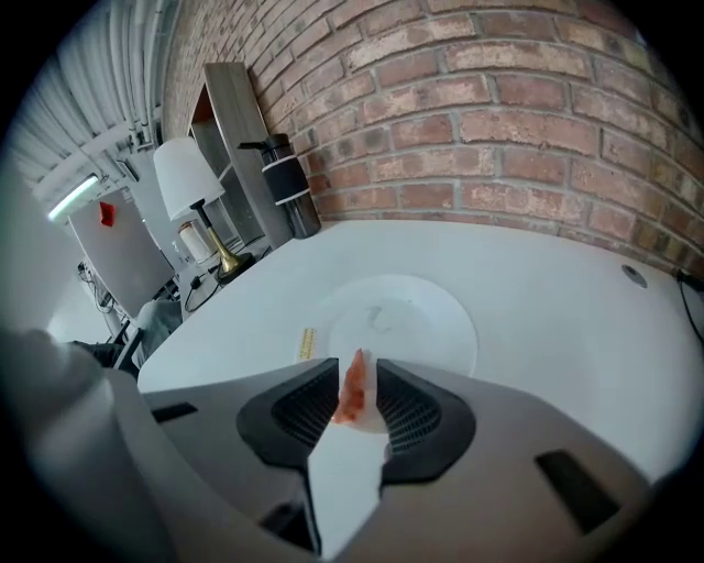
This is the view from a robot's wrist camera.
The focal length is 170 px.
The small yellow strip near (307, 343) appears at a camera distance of 15.1 centimeters.
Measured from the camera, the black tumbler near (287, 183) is 31.6 centimeters away.
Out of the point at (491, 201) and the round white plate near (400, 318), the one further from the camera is the point at (491, 201).
